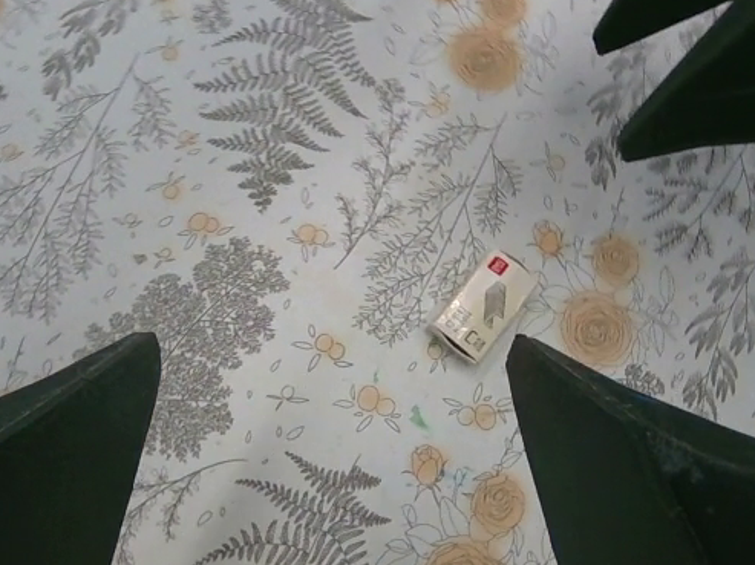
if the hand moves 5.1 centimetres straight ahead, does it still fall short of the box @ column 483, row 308 Yes
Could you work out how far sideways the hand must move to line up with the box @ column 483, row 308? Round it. It's 0.07 metres to the right.
